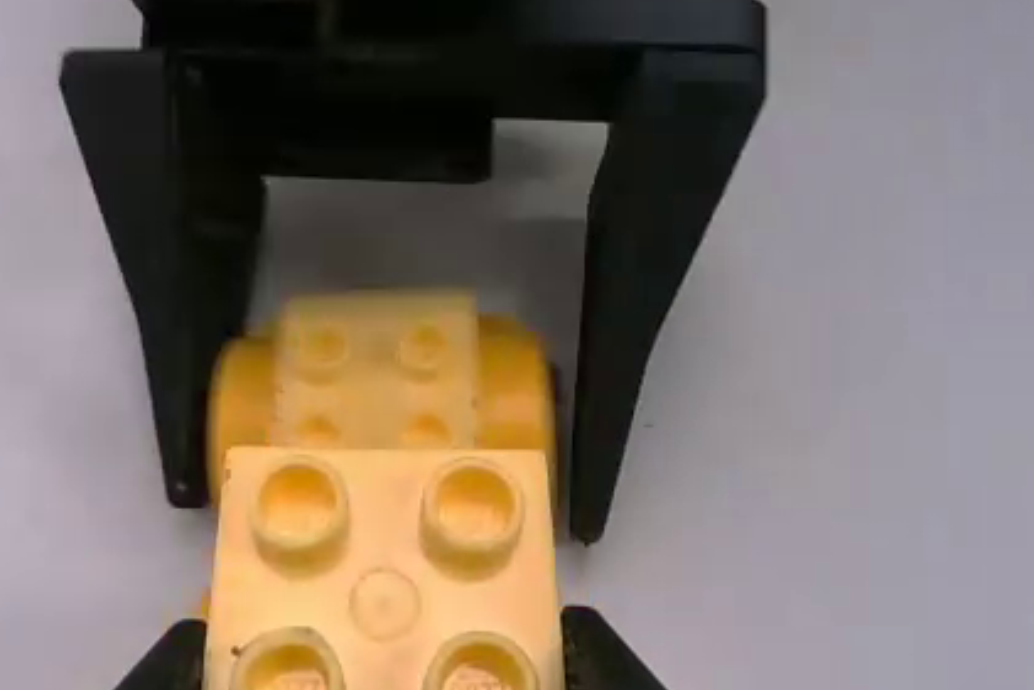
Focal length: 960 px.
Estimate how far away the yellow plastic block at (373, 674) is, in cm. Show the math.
Real span ≈ 3.0 cm
Opposite edges: (205, 674), (561, 674)
Apparent span = 561 − 205 = 356 px
Depth = focal length × real span / apparent span = 960 × 3.0 / 356 = 8.1 cm
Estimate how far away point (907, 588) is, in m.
0.165
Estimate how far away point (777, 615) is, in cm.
16.4
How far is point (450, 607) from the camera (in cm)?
8.4
